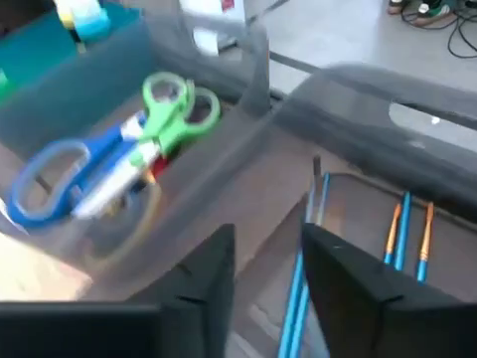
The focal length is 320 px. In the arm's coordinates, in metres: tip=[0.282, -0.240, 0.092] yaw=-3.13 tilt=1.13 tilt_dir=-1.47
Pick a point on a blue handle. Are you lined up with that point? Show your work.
Blue handle: pixel (30, 218)
Where the gripper would land if lowered straight down: (284, 330)
Offset right in the image ≈ -0.132 m
Offset up in the image ≈ 0.046 m
Image right, in the arm's axes = (cos(yaw), sin(yaw)) = (cos(-3.13), sin(-3.13)) = (-1.000, -0.012)
Image up, in the arm's axes = (-sin(yaw), cos(yaw)) = (0.012, -1.000)
Move = offset right × image right + offset up × image up = -0.132 × (-1.000, -0.012) + 0.046 × (0.012, -1.000) = (0.133, -0.044) m
Goal = tip + move = (0.282, -0.240) + (0.133, -0.044) = (0.415, -0.284) m
Distance to move = √(0.133² + (-0.044)²) = 0.140 m
Lined up (within 0.02 m)? 0.140 ≥ 0.02, so no
